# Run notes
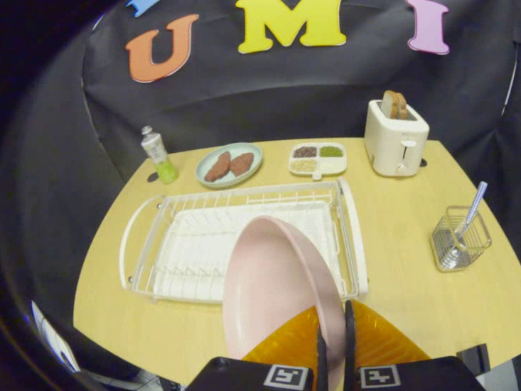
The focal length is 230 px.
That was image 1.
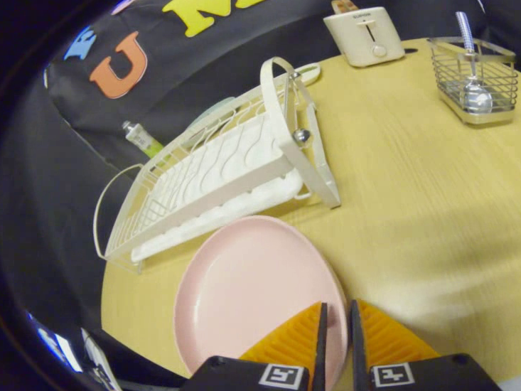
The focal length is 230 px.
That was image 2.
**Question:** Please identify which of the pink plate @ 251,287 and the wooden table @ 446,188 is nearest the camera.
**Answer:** wooden table

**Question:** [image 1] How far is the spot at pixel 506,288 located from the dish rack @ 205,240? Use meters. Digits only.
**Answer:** 0.651

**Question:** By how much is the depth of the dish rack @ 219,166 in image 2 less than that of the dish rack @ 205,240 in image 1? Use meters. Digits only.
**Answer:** 0.107

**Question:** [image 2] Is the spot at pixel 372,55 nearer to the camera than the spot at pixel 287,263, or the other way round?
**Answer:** spot at pixel 287,263

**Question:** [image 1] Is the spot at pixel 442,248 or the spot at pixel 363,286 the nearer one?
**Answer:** spot at pixel 363,286

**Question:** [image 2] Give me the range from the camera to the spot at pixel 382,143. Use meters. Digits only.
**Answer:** 0.213

